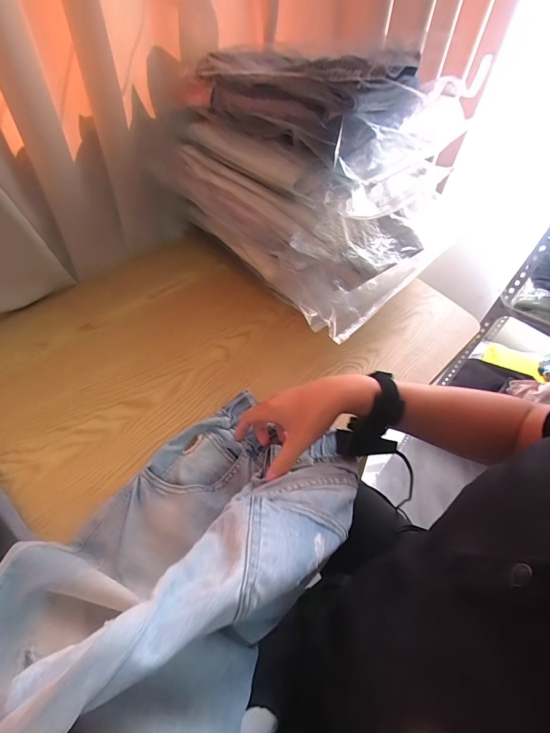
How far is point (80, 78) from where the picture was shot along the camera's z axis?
509mm

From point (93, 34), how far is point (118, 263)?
35.9cm

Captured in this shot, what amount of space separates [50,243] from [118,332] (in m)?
0.192

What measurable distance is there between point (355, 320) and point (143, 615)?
451 millimetres

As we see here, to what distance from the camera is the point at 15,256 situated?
1.821ft

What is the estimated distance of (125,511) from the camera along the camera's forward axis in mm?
415

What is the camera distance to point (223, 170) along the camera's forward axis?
604 mm

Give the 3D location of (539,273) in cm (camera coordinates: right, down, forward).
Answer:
(65.9, -23.3, 89.7)

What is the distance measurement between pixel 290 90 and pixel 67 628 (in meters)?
0.681

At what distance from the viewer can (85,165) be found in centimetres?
58.0

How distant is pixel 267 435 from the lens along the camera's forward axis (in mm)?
480

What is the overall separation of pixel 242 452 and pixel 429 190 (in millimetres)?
549

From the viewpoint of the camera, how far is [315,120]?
49.8cm

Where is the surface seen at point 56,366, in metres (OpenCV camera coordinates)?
(-0.350, 0.000, 0.575)

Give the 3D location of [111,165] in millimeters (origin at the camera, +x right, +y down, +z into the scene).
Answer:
(-278, -340, 609)

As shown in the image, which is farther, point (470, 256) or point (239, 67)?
point (470, 256)

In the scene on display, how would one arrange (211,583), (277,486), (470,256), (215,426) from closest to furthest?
1. (211,583)
2. (277,486)
3. (215,426)
4. (470,256)

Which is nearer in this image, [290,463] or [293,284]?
[290,463]

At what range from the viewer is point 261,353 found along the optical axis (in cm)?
61.0

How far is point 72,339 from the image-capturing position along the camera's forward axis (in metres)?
0.609

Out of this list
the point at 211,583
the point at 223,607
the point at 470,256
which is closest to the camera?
the point at 223,607

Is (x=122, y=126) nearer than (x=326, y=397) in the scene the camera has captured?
No

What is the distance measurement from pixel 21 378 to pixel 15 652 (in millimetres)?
372
